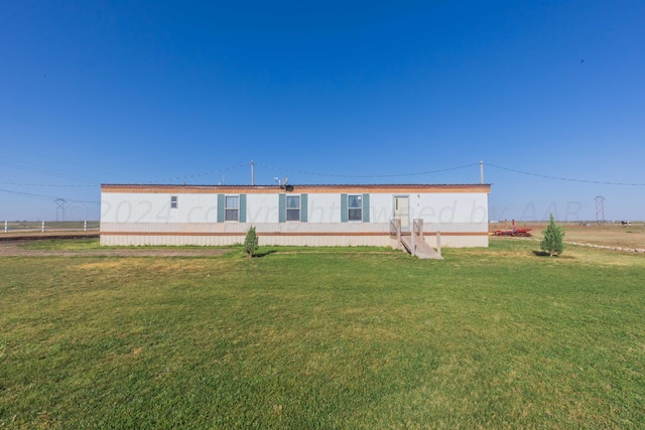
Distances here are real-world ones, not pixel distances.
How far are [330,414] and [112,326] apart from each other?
10.8 ft

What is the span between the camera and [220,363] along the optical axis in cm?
290

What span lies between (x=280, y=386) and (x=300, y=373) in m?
0.26

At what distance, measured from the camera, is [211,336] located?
354 centimetres

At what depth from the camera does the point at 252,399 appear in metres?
2.32

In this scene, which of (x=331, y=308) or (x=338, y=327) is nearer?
(x=338, y=327)

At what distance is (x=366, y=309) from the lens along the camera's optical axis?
466 centimetres

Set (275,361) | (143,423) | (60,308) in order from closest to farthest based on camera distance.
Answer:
(143,423)
(275,361)
(60,308)

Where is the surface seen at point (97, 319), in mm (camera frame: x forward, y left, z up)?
(4141, 3141, -1462)

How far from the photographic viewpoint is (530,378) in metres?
2.65

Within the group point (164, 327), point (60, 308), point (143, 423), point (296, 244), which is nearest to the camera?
point (143, 423)

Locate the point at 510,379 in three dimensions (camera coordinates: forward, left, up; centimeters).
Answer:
(263, -167, -146)

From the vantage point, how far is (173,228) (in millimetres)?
14758

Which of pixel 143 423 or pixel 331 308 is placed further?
pixel 331 308

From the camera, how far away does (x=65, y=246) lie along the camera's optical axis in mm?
14445

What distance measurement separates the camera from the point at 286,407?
2.22 metres

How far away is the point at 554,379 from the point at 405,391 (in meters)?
1.39

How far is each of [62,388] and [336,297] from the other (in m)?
3.76

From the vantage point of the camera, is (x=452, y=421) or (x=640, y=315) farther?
(x=640, y=315)

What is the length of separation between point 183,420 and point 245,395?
0.46 m

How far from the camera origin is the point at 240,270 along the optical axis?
8.28m

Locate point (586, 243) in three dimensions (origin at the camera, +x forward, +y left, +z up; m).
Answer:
(16.75, -14.87, -1.59)

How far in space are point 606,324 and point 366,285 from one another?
12.2 feet
